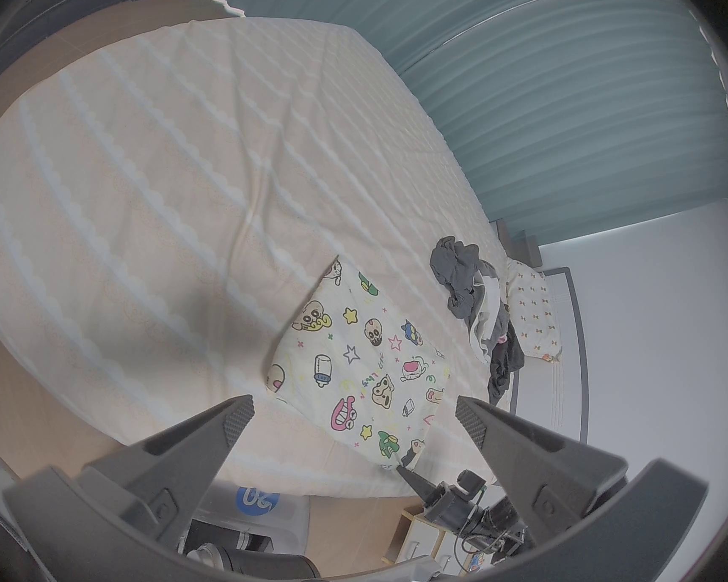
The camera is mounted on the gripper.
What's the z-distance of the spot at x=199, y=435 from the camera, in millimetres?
approx. 50 mm
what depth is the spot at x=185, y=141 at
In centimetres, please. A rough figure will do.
approx. 19 cm
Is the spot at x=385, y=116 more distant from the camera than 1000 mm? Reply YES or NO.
NO
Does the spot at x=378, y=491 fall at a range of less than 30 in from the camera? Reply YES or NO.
YES
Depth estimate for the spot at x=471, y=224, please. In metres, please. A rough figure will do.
approx. 0.95 m
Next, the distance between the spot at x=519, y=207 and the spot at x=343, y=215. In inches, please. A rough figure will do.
approx. 69 in
